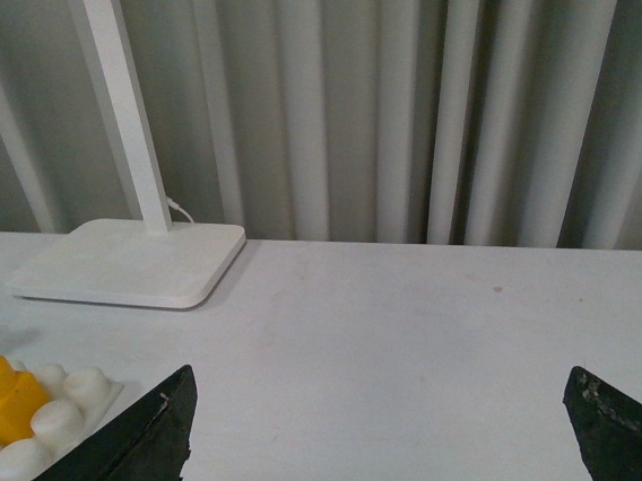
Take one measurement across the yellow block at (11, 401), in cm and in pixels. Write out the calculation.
Real span ≈ 4.4 cm
Endpoints: (11, 367), (11, 442)
Span in the image = 442 - 367 = 75 px
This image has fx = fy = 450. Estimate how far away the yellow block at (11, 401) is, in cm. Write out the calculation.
Distance = focal length * real span / span in the image = 450 * 4.4 / 75 = 26.4 cm
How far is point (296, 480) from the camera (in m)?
0.270
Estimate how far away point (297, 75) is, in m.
0.486
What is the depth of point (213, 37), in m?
0.476
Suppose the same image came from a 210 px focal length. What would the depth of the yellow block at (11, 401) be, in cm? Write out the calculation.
Distance = focal length * real span / span in the image = 210 * 4.4 / 75 = 12.3 cm
